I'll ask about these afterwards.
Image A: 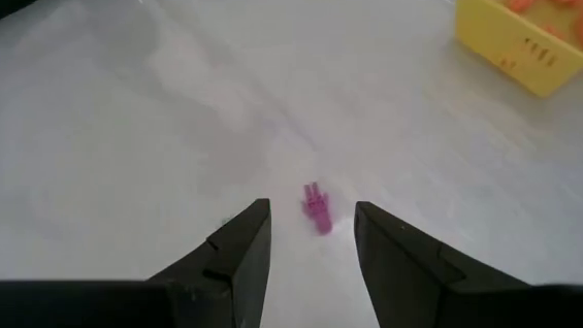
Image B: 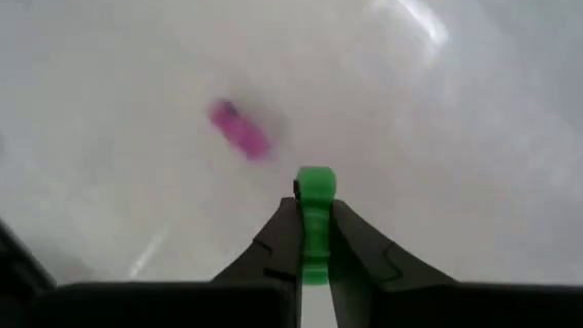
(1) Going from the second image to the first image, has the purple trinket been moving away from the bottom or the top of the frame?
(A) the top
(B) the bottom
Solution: A
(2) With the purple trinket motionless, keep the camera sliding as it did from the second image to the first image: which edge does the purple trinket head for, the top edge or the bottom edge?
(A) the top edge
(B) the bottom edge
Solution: B
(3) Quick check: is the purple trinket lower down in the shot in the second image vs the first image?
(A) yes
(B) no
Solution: B
